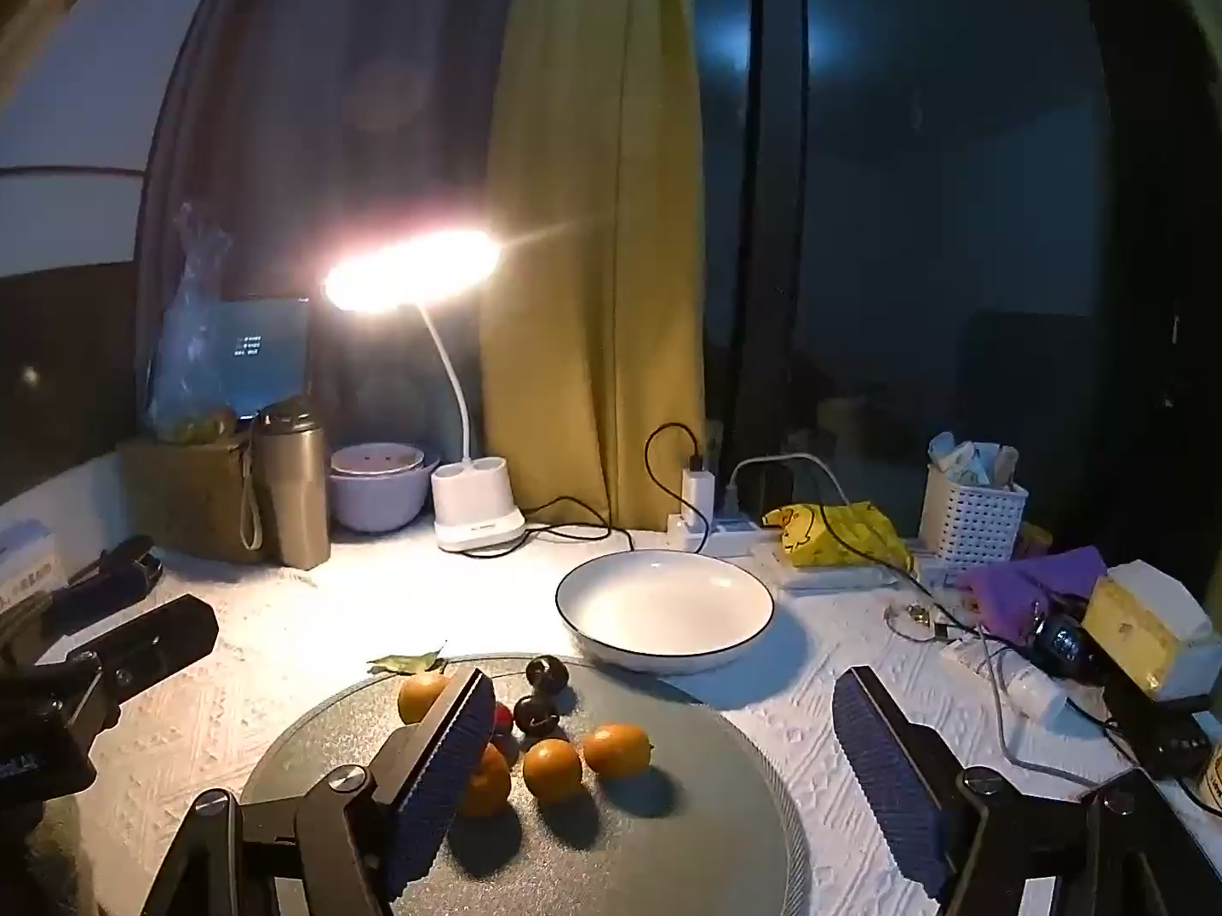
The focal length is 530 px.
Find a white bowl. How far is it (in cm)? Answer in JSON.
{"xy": [643, 609], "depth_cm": 44.9}
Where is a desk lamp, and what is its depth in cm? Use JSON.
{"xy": [435, 267], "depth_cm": 38.8}
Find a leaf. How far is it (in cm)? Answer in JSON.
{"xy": [397, 663], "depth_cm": 34.7}
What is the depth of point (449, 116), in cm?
44.0
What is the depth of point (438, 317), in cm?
51.7
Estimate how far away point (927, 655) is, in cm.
39.5
